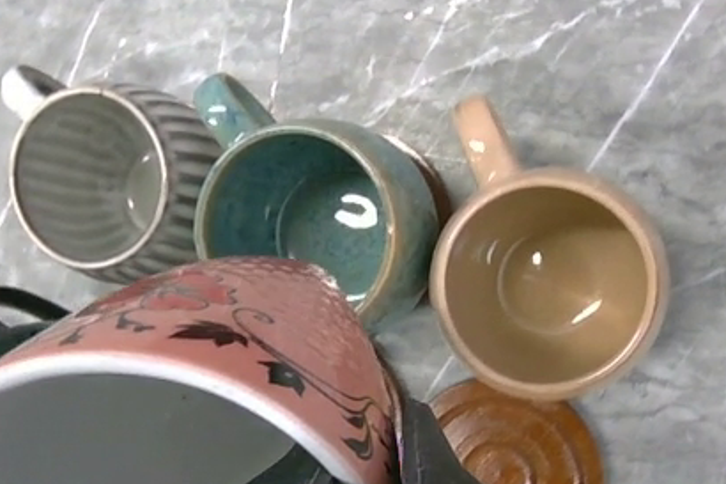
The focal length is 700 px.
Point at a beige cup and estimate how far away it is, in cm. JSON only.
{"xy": [551, 275], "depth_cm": 35.4}
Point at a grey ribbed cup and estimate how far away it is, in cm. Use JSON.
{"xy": [110, 162], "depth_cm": 38.5}
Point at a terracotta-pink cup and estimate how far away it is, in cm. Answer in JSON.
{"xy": [27, 426], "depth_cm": 12.3}
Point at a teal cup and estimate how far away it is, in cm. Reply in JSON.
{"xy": [333, 195], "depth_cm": 37.0}
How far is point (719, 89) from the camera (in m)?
0.339
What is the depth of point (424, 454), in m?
0.107
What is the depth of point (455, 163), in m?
0.372
